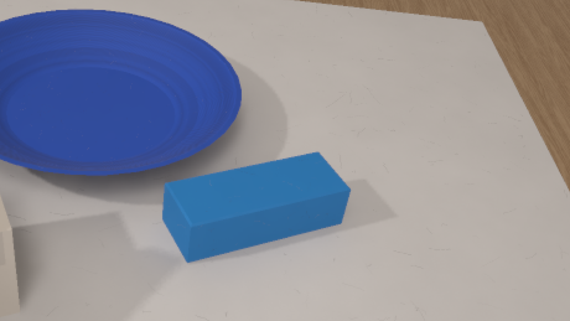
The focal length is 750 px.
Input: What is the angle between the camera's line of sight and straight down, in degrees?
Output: 53
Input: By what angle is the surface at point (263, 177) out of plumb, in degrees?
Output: 90
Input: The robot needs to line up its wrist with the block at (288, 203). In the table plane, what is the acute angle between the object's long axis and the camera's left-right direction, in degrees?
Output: 29
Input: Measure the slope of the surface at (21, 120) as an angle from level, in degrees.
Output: 0
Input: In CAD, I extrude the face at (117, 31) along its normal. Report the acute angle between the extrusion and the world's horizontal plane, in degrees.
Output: 55
